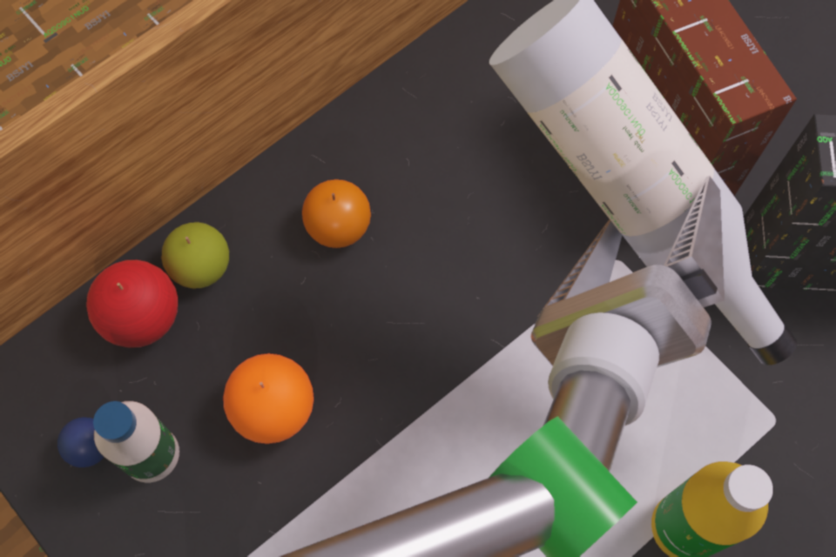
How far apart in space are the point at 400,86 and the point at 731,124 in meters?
0.372

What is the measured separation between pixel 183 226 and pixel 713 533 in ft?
1.711

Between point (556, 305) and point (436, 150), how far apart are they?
0.420 meters

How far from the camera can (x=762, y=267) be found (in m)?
0.896

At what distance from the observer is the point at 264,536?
0.849 m

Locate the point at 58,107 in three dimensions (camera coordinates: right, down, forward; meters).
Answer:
(-0.270, -0.129, 0.748)

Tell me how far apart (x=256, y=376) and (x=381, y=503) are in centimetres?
15.6

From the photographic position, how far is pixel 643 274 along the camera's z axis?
561mm

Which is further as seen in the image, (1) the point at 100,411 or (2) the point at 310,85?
(2) the point at 310,85

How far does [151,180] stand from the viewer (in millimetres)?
891

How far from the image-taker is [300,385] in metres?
0.840

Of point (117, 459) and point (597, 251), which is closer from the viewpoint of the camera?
point (597, 251)

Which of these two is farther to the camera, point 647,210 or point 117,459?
point 117,459

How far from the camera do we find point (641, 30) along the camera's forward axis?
2.788ft

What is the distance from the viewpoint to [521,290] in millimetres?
937

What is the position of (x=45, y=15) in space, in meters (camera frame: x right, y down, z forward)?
(-0.789, -0.559, 2.107)

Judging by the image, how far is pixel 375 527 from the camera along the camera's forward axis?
0.451m

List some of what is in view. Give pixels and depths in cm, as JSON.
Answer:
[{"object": "ball", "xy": [78, 443], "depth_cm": 83.7}]
